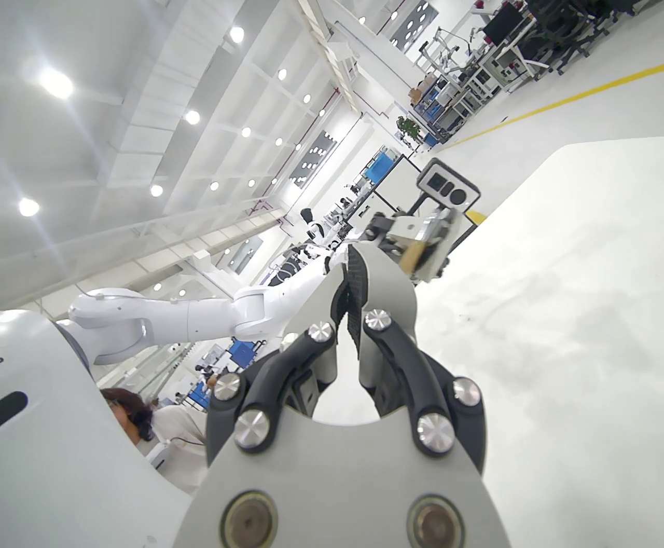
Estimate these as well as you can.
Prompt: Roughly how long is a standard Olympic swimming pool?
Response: 50 metres

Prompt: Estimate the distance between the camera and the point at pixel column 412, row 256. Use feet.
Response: ~0.6 feet

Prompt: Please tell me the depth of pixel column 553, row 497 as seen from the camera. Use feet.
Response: ~0.5 feet

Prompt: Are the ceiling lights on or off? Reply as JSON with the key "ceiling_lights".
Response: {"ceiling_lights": "on"}

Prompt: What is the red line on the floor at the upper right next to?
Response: The floor line is yellow, not red.

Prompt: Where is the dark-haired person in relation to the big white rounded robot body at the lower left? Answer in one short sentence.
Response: The person is just to the right of the white robot body, partly hidden behind it.

